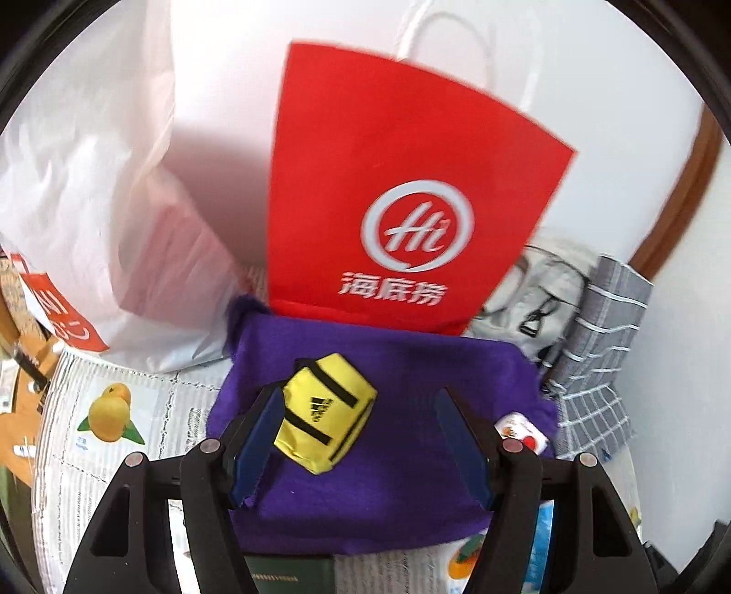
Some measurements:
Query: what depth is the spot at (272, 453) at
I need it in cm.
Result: 21 centimeters.
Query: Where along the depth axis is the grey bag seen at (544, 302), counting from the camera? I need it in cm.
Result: 30 centimeters.
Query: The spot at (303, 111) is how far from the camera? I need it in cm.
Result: 13 centimeters.
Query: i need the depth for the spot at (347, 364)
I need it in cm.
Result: 26 centimeters.
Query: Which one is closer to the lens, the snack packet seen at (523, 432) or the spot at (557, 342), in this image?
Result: The snack packet seen at (523, 432).
